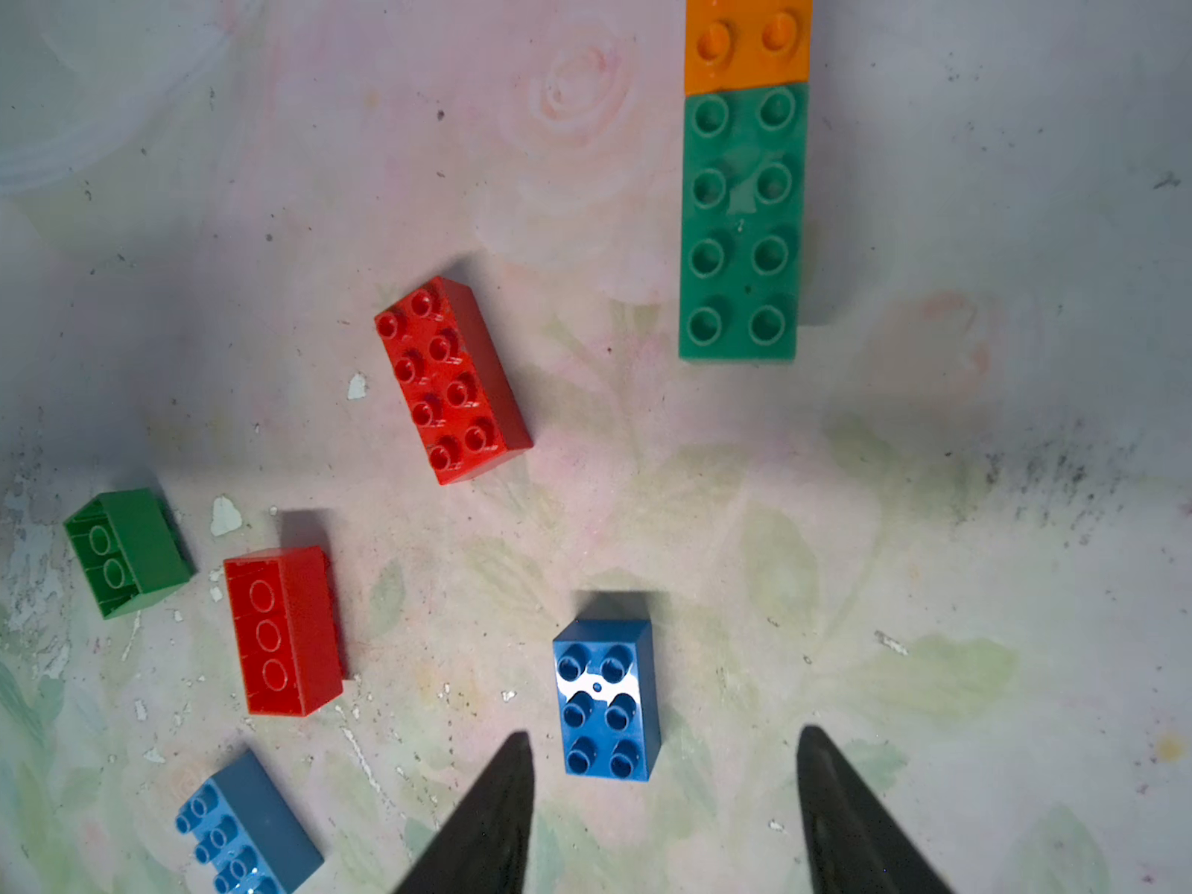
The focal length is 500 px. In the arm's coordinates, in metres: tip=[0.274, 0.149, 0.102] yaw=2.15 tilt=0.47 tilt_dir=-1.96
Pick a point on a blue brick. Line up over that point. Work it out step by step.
Blue brick: pixel (603, 650)
Going straight down, the gripper lands at: (725, 592)
Gap right in the image: about -0.040 m
Gap up in the image: about -0.017 m
Image right, in the arm's axes = (cos(yaw), sin(yaw)) = (cos(2.15), sin(2.15)) = (-0.547, 0.837)
Image up, in the arm's axes = (-sin(yaw), cos(yaw)) = (-0.837, -0.547)
Move = gap right * image right + gap up * image up = -0.040 * (-0.547, 0.837) + (-0.017) * (-0.837, -0.547) = (0.036, -0.024) m
Goal = tip + move = (0.274, 0.149) + (0.036, -0.024) = (0.310, 0.125) m
Length of the move = sqrt(0.036^2 + (-0.024)^2) = 0.043 m
Lined up before the move (within 0.02 m)? 0.043 >= 0.02, so no
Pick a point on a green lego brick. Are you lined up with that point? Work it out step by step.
Green lego brick: pixel (743, 191)
Going straight down, the gripper lands at: (725, 592)
Gap right in the image: about 0.008 m
Gap up in the image: about 0.114 m
Image right, in the arm's axes = (cos(yaw), sin(yaw)) = (cos(2.15), sin(2.15)) = (-0.547, 0.837)
Image up, in the arm's axes = (-sin(yaw), cos(yaw)) = (-0.837, -0.547)
Move = gap right * image right + gap up * image up = 0.008 * (-0.547, 0.837) + 0.114 * (-0.837, -0.547) = (-0.100, -0.056) m
Goal = tip + move = (0.274, 0.149) + (-0.100, -0.056) = (0.174, 0.093) m
Length of the move = sqrt((-0.100)^2 + (-0.056)^2) = 0.115 m
Lined up (within 0.02 m)? 0.115 >= 0.02, so no
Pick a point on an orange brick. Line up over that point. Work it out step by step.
Orange brick: pixel (747, 39)
Going straight down, the gripper lands at: (725, 592)
Gap right in the image: about 0.009 m
Gap up in the image: about 0.148 m
Image right, in the arm's axes = (cos(yaw), sin(yaw)) = (cos(2.15), sin(2.15)) = (-0.547, 0.837)
Image up, in the arm's axes = (-sin(yaw), cos(yaw)) = (-0.837, -0.547)
Move = gap right * image right + gap up * image up = 0.009 * (-0.547, 0.837) + 0.148 * (-0.837, -0.547) = (-0.129, -0.073) m
Goal = tip + move = (0.274, 0.149) + (-0.129, -0.073) = (0.145, 0.076) m
Length of the move = sqrt((-0.129)^2 + (-0.073)^2) = 0.148 m
Lined up before the move (within 0.02 m)? 0.148 >= 0.02, so no
